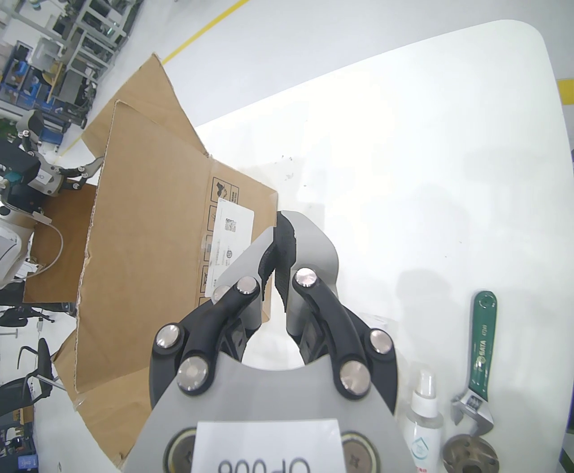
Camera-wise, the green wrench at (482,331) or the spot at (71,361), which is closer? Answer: the green wrench at (482,331)
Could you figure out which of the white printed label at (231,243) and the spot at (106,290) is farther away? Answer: the white printed label at (231,243)
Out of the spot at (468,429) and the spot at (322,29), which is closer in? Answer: the spot at (468,429)
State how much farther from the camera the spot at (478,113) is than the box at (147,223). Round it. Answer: ~5 cm
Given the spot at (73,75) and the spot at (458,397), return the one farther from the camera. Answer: the spot at (73,75)
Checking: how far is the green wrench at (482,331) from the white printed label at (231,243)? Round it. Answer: ~31 cm
